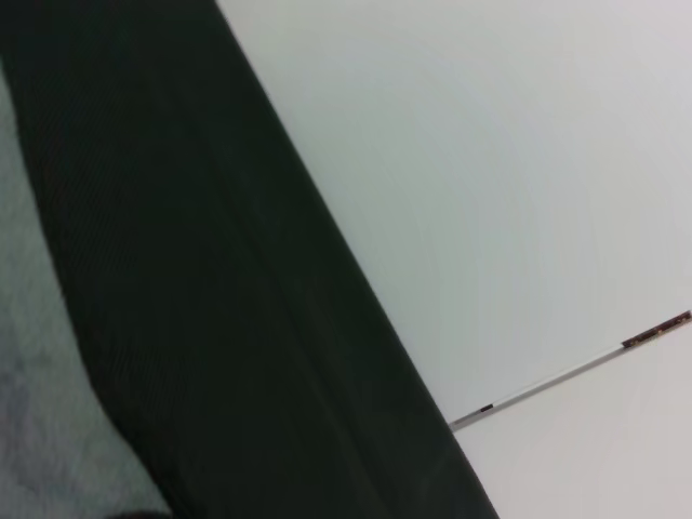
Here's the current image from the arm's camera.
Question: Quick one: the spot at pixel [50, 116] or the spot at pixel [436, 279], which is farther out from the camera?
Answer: The spot at pixel [436, 279].

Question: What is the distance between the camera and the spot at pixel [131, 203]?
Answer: Approximately 26.0 cm.

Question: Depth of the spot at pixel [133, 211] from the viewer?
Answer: Approximately 25.9 cm.

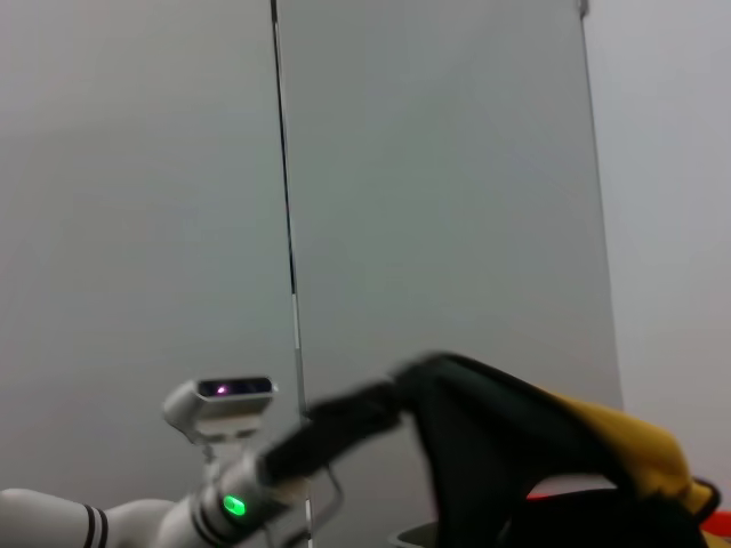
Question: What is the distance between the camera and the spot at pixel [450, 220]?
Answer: Approximately 83.1 cm.

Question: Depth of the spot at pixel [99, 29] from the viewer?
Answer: Approximately 79.0 cm.

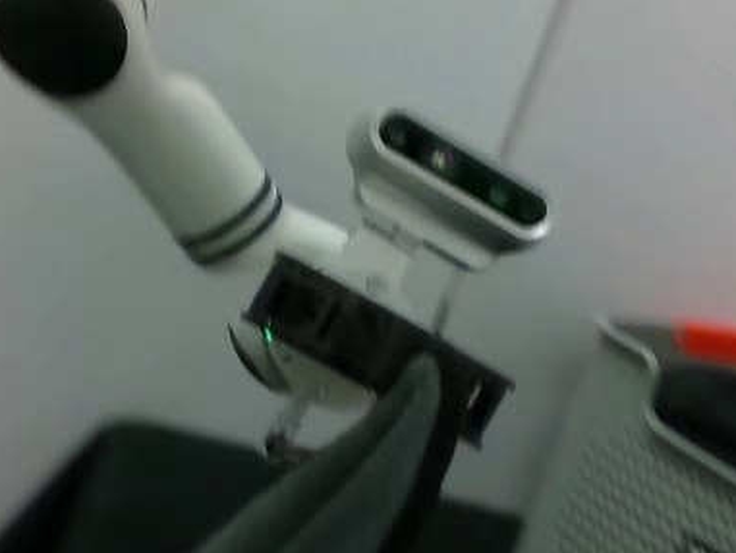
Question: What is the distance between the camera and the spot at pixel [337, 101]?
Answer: Approximately 77.9 cm.

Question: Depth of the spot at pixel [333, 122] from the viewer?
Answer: Approximately 78.2 cm.

